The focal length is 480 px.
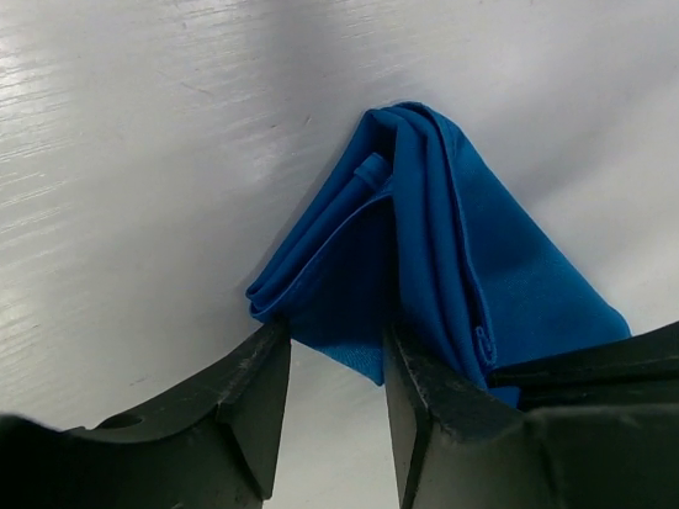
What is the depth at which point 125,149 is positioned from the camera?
12.6 cm

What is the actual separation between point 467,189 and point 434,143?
0.03m

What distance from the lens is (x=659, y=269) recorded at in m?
0.24

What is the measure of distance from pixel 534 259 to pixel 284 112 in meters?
0.11

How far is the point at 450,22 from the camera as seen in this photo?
15.1 cm

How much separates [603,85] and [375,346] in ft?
0.44

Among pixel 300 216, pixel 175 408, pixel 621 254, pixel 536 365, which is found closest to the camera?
pixel 175 408

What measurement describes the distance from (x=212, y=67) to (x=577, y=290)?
0.16 m

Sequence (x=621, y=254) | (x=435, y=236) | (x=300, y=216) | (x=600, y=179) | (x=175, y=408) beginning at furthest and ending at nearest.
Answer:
(x=621, y=254), (x=600, y=179), (x=300, y=216), (x=435, y=236), (x=175, y=408)

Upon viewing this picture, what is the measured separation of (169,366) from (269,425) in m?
0.05

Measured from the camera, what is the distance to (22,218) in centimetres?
12.2

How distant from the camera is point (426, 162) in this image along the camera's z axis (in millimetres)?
136

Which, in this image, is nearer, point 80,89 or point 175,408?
point 175,408

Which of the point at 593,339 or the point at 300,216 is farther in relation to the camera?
the point at 593,339

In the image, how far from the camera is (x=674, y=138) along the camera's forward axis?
212 millimetres

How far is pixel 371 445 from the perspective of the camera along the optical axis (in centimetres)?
19.8

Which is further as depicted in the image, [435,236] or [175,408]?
[435,236]

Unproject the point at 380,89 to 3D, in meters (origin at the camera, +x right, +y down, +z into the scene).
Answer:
(0.012, -0.050, 0.149)

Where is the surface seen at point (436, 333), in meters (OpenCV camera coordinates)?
(0.025, 0.021, 0.125)

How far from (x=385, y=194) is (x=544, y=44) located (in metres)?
0.08

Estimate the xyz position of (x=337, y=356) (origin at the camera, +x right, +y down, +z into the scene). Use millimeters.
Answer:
(-1, 35, 163)

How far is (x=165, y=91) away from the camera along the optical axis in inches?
4.96

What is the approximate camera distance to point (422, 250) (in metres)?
0.13
